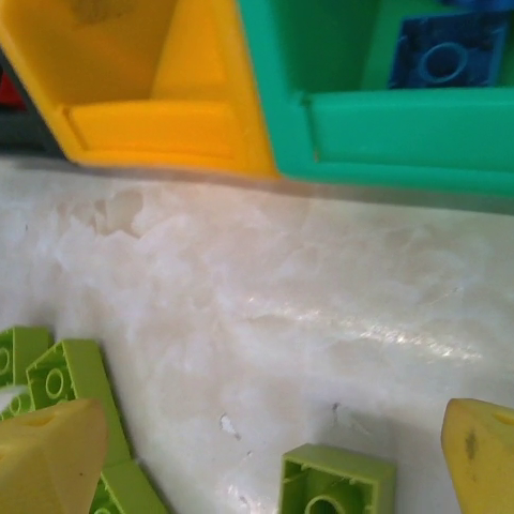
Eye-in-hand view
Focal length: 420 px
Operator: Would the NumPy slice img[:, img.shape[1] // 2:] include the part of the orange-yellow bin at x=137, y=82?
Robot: no
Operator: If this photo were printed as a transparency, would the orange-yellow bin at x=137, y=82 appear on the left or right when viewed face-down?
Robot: right
